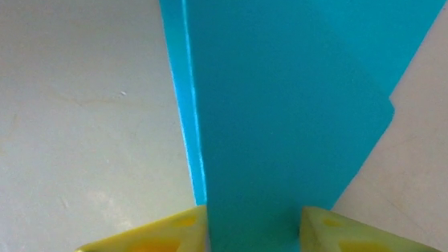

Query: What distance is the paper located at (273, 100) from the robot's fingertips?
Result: Around 3.8 cm.
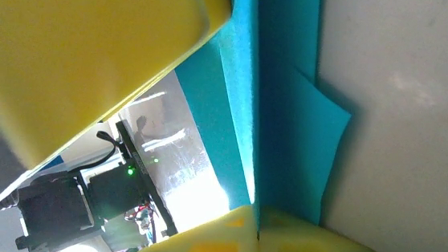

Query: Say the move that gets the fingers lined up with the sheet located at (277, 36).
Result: 0.3 cm right / 5.6 cm up.
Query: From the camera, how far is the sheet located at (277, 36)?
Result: Around 6.4 cm.
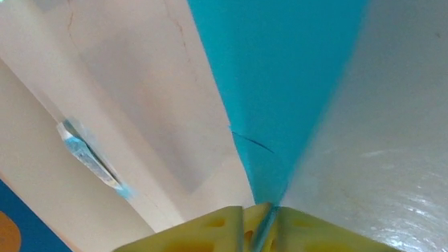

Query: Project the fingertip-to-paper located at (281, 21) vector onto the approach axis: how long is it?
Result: Around 4.6 cm.
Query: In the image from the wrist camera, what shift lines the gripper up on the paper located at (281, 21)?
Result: 0.7 cm right / 5.0 cm up.
